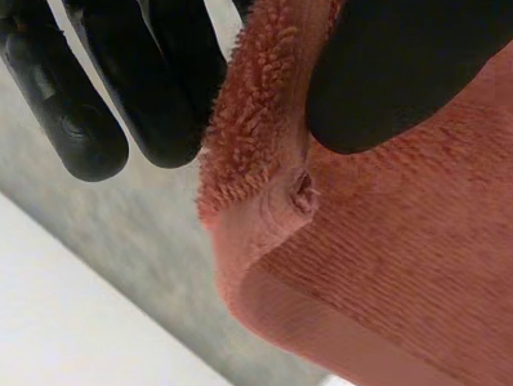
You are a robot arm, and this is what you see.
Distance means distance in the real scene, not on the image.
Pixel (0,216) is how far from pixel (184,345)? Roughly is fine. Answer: Close to 0.33 m.
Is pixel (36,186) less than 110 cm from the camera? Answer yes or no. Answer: yes
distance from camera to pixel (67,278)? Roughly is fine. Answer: It's about 0.67 m away.
